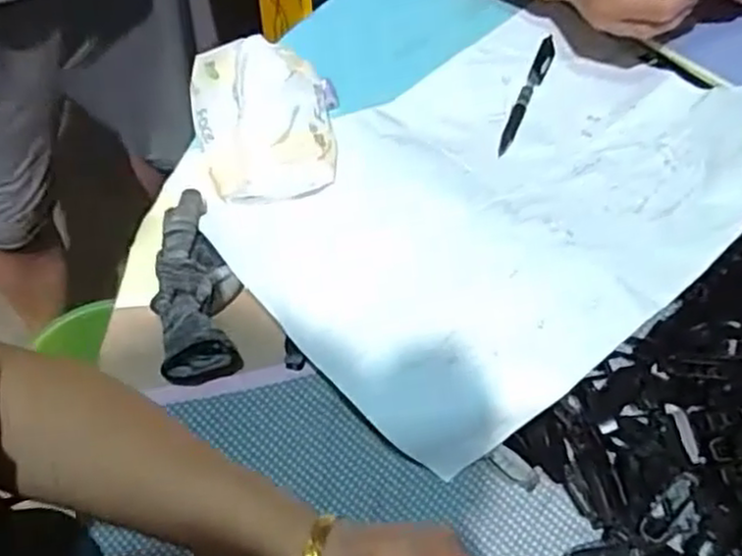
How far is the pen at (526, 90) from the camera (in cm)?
62.3
